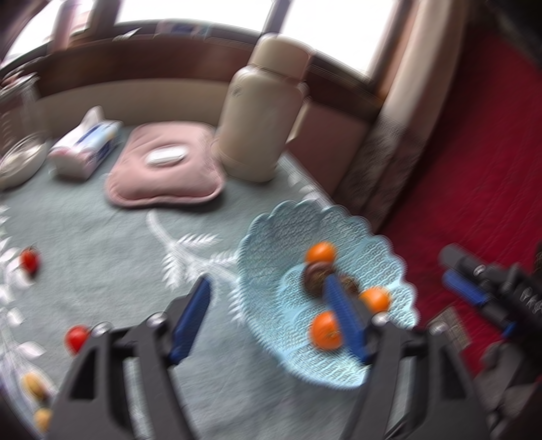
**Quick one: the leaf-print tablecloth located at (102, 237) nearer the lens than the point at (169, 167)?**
yes

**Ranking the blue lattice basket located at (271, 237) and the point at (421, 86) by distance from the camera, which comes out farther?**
the point at (421, 86)

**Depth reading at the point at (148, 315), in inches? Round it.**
6 inches

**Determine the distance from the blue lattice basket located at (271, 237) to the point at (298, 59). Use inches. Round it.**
10 inches

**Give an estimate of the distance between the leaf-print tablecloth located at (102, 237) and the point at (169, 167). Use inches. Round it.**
5 inches

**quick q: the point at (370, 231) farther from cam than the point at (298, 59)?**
yes

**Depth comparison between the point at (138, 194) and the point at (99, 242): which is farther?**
the point at (138, 194)

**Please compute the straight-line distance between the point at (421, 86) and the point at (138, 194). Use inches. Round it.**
37 inches

